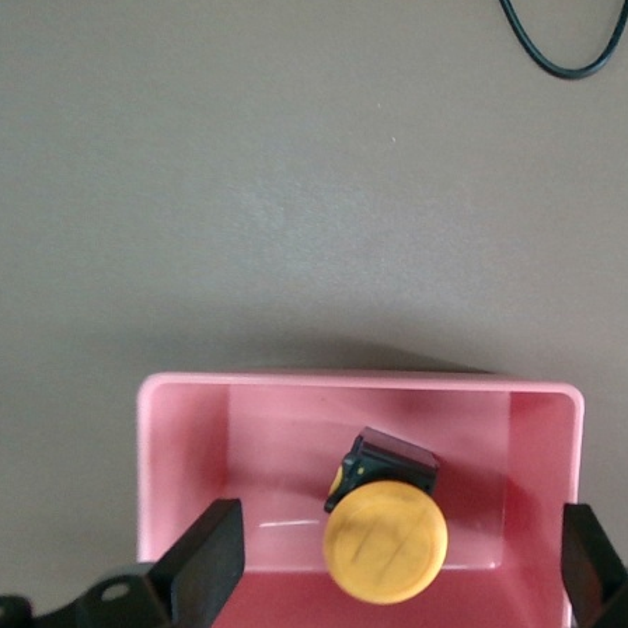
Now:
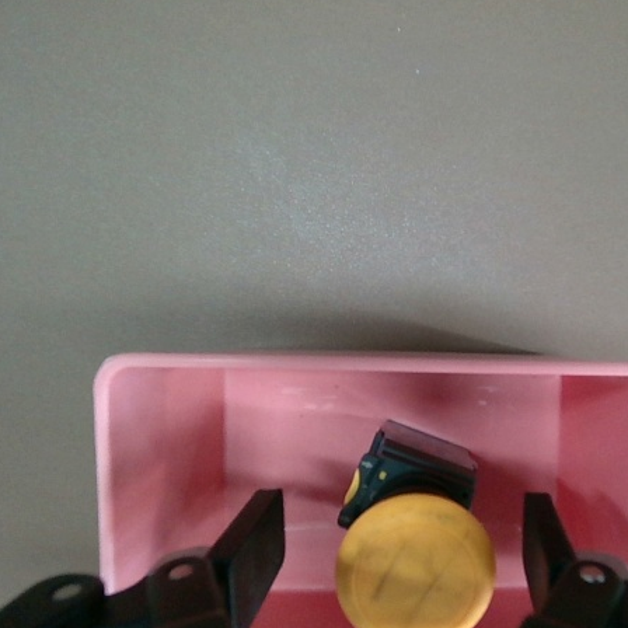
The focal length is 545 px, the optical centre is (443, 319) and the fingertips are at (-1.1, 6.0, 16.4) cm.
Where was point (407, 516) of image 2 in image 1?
[379, 497]
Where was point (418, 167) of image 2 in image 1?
[393, 217]
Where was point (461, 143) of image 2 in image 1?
[429, 198]
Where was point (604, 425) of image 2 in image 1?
[540, 431]
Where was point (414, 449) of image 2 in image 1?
[387, 450]
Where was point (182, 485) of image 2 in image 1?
[196, 479]
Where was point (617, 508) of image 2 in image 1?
[547, 498]
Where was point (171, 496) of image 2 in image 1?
[188, 488]
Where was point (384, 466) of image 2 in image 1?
[362, 463]
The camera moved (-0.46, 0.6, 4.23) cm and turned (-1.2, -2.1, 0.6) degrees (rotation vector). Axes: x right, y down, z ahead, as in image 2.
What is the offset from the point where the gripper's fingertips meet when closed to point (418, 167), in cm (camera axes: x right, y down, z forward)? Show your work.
Same point in image 1: (393, 217)
Lens distortion: small
Corrected for the turn = (393, 217) rotated by (1.2, 2.1, -0.6) degrees = (412, 206)
Parallax in y = 206 - 167 = 39 px
Pixels from centre = 206 - 319 = -113 px
Depth = (focal length * move down - pixels from centre * move ahead) / parallax = (545 * 0.6 - (-113) * 4.23) / 39 = (327 - (-477.99)) / 39 = 804.99 / 39 = 20.6 cm
Right of the camera = (x - centre x) * depth / focal length = (418 - 443) * 20.6 / 545 = -0.9 cm
Down from the camera = (y - centre y) * depth / focal length = (167 - 319) * 20.6 / 545 = -5.7 cm
From the fingertips = (right, down, depth) - fingertips = (-0.9, -5.7, 20.6) - (-1.1, 6.0, 16.4) = (0.2, -11.7, 4.2) cm
Between the fingers? no
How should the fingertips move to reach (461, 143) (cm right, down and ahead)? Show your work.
Same point in image 1: (429, 198)
Lens distortion: small
Corrected for the turn = (429, 198) rotated by (1.2, 2.1, -0.6) degrees = (448, 186)
Parallax in y = 186 - 143 = 43 px
Pixels from centre = 186 - 319 = -133 px
Depth = (focal length * move down - pixels from centre * move ahead) / parallax = (545 * 0.6 - (-133) * 4.23) / 43 = (327 - (-562.59)) / 43 = 889.59 / 43 = 20.7 cm
Right of the camera = (x - centre x) * depth / focal length = (461 - 443) * 20.7 / 545 = 0.7 cm
Down from the camera = (y - centre y) * depth / focal length = (143 - 319) * 20.7 / 545 = -6.7 cm
From the fingertips = (right, down, depth) - fingertips = (0.7, -6.7, 20.7) - (-1.1, 6.0, 16.4) = (1.8, -12.7, 4.3) cm
Between the fingers? no
